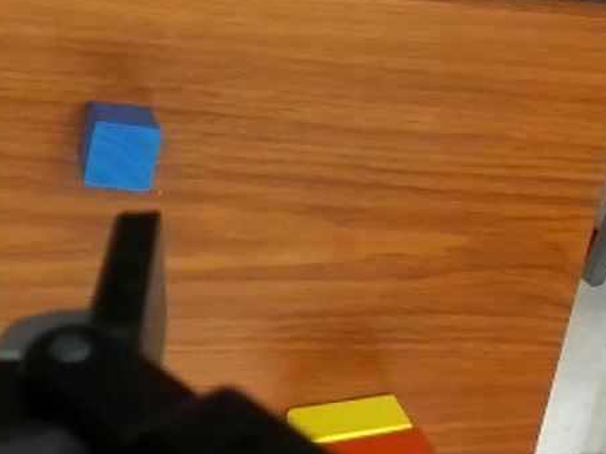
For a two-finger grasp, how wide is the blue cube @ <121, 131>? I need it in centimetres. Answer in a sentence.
The blue cube @ <121, 131> measures 3.3 centimetres across.
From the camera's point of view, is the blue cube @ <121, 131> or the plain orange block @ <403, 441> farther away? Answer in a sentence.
When the plain orange block @ <403, 441> and the blue cube @ <121, 131> are compared by camera distance, the farther is the plain orange block.
